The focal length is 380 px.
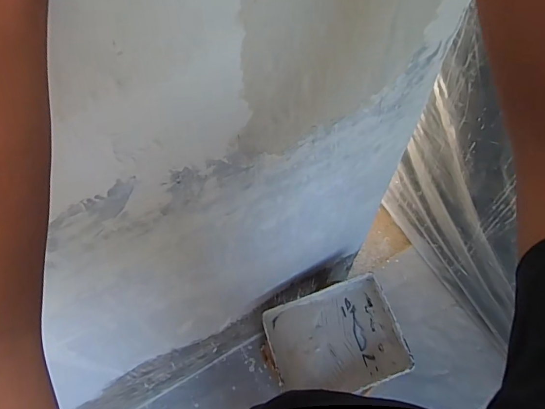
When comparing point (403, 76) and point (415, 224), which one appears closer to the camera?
point (403, 76)

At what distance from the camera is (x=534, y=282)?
0.253 m

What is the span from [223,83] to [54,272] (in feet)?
1.220

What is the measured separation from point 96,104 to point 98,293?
0.384m

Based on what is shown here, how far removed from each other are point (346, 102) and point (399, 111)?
0.148m

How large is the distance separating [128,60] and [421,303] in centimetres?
146.2

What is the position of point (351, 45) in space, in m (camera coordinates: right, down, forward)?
(0.104, -0.208, 0.494)

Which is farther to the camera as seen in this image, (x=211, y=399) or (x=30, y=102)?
(x=211, y=399)

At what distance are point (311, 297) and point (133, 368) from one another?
0.522m

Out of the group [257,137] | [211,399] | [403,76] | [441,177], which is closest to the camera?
[257,137]

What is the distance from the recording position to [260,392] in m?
1.390

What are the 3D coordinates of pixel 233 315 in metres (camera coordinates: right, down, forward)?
(-0.114, 0.325, 1.139)

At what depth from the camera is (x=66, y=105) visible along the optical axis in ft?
1.201

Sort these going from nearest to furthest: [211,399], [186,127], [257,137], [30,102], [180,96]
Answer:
1. [30,102]
2. [180,96]
3. [186,127]
4. [257,137]
5. [211,399]

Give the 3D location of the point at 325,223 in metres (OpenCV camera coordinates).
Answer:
(0.129, 0.047, 0.935)

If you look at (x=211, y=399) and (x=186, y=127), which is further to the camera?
(x=211, y=399)

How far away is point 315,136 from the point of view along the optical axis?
61.8 cm

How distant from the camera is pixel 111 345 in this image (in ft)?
2.808

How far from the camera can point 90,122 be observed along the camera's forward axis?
39.4 centimetres

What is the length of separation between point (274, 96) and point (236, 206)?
0.232 meters

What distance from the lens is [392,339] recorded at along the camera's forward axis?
107.3 cm

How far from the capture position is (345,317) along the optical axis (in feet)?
3.631

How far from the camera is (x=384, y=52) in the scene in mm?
537
